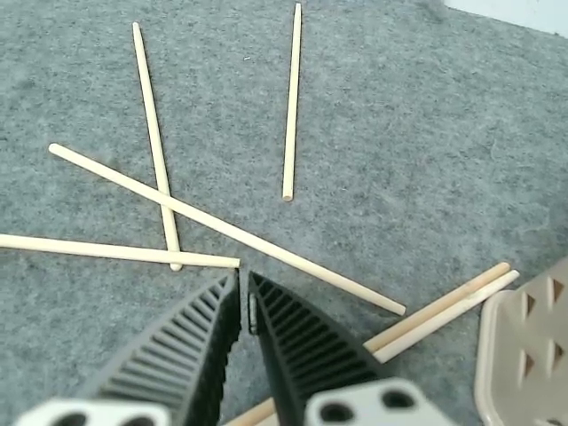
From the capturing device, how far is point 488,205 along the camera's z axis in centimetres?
23.4

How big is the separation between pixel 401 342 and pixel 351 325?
0.023 m

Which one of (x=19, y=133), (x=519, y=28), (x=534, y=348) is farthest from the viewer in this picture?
(x=519, y=28)

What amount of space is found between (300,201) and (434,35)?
0.204 meters

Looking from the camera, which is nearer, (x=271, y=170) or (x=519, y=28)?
(x=271, y=170)

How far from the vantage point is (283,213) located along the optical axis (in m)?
0.213

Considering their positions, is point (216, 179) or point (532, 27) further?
point (532, 27)

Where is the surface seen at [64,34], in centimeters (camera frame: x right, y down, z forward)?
(-14.5, -11.9, 26.6)

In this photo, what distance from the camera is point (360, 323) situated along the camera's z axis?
0.187m

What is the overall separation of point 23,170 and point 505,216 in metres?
0.264

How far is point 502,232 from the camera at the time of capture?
225mm

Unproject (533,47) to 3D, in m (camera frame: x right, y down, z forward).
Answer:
(0.207, -0.138, 0.331)

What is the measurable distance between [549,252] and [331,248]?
123 mm

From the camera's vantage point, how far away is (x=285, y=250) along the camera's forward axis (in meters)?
0.199

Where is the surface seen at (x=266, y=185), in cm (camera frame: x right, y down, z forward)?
(-0.9, -1.6, 22.1)

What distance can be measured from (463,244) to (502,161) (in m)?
0.076

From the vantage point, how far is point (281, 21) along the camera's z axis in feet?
0.999

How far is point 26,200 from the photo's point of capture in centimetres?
19.8

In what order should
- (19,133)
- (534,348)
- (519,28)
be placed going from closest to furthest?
(534,348) → (19,133) → (519,28)

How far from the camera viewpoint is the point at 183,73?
26.0cm

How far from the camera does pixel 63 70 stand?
248mm

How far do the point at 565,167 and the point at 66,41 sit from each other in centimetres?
33.5

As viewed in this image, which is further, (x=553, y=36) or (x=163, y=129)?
(x=553, y=36)
